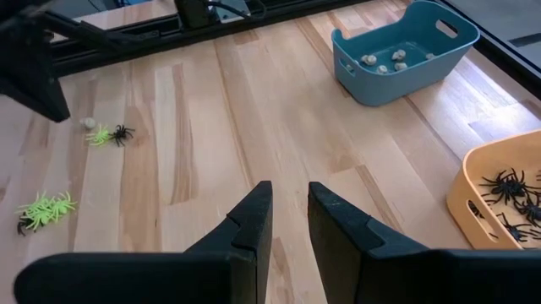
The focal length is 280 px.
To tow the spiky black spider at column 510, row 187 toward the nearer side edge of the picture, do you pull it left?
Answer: No.
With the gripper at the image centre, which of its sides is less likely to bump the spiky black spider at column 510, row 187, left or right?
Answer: Left.
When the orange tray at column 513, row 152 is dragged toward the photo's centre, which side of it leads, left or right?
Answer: Left.
